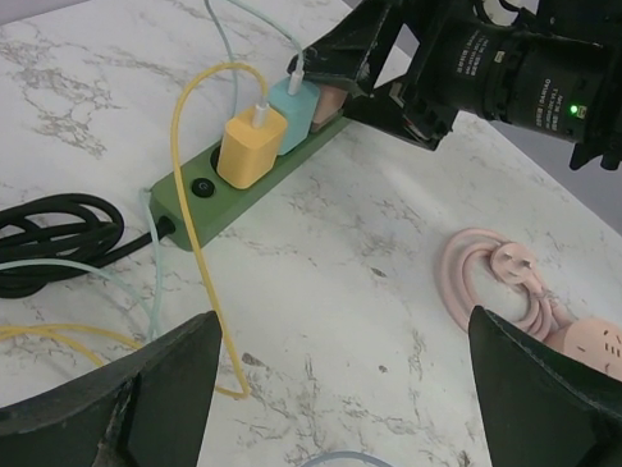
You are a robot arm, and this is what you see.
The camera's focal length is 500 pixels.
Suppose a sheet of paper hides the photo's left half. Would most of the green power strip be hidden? yes
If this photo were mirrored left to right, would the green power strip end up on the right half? yes
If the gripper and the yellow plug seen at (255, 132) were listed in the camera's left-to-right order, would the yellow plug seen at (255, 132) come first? yes
